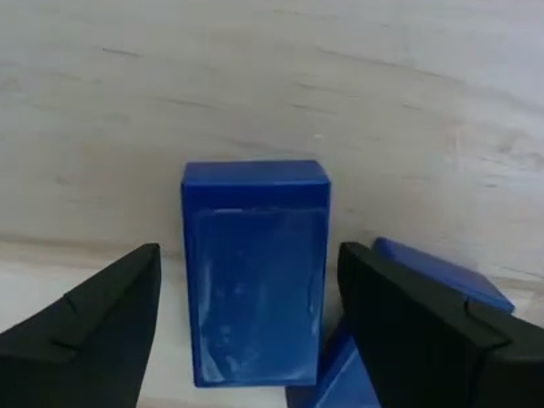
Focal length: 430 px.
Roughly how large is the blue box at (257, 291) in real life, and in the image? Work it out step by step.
Physical span ~ 6.0 cm
Edge pixels: (255, 161), (259, 384)
Apparent span = sqrt((259 - 255)**2 + (384 - 161)**2) = 223 px
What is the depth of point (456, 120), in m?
0.104
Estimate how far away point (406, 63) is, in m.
0.100
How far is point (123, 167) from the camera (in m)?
0.111
